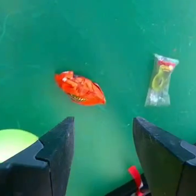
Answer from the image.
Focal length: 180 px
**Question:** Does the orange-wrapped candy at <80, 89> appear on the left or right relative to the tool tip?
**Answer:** Left

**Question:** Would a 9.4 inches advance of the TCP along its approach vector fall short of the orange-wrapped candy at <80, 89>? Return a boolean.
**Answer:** False

